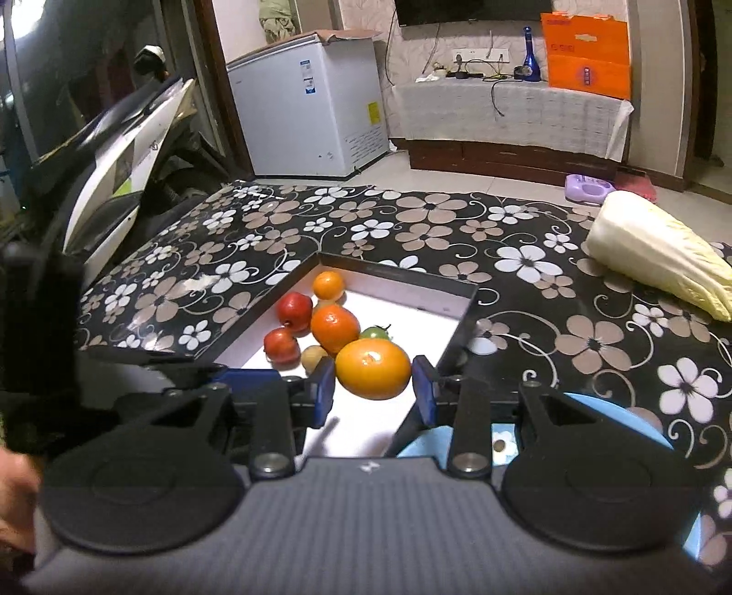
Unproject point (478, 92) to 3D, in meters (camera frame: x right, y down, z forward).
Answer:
(0.518, -0.914, 1.404)

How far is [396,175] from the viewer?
1856mm

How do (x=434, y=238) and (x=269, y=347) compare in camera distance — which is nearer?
(x=269, y=347)

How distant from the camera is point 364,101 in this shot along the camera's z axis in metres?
1.86

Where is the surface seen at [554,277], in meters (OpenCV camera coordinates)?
(0.192, -0.004, 0.321)

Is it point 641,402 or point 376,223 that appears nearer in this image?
point 641,402

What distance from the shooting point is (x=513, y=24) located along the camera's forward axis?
1.37 meters

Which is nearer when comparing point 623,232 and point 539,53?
point 623,232

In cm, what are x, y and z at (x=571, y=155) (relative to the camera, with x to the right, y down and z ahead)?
(95.6, -60.5, 134.8)

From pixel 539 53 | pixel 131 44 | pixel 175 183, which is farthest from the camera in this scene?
pixel 131 44

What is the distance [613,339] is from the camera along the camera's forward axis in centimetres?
24.2

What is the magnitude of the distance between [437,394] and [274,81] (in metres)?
2.06

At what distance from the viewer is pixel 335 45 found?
1.50 m

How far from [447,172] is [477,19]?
0.96 meters

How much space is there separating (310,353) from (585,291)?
10.58 inches

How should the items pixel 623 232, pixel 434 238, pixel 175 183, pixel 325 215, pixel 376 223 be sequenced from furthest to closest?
pixel 175 183 → pixel 325 215 → pixel 376 223 → pixel 434 238 → pixel 623 232

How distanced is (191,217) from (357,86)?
5.048ft

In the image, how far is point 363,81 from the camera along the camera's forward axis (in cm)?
180.5

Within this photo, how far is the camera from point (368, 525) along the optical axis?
0.132 ft

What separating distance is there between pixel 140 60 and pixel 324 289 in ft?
4.38

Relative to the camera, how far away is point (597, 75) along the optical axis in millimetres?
1048

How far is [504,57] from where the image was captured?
152.8 centimetres

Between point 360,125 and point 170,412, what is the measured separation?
2054 mm
